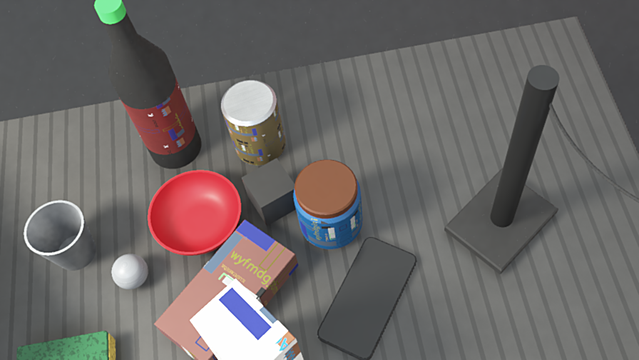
### Measure the straight-line distance from the ball located at (x=130, y=271) to the phone located at (x=366, y=298). (Unit: inches) Roughly is fine.
12 inches

### Can you tell how far the ball located at (x=130, y=271) is from the camera (inches)? Roughly is fine.
37 inches

### Does the phone located at (x=366, y=298) sit beyond the 30 inches mark from the camera? Write 1 for yes and 0 for no.
1

### How far off is the can located at (x=254, y=121) from whoever took this picture (inches)? Roughly is fine.
38 inches

